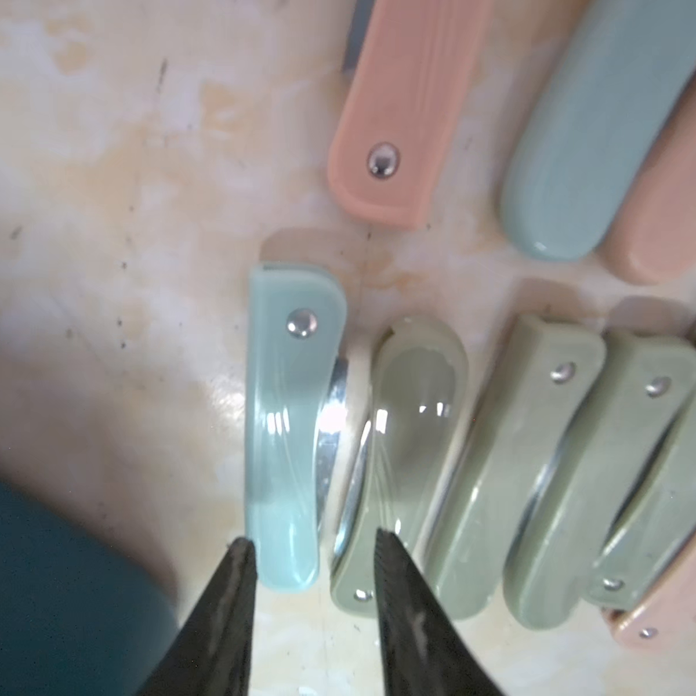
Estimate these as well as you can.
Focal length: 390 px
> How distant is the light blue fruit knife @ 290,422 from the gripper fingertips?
0.033 metres
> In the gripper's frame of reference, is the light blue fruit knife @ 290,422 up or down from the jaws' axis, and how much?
up 0.028 metres
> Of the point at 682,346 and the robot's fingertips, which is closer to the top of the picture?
the point at 682,346
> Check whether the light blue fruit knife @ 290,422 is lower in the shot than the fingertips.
no
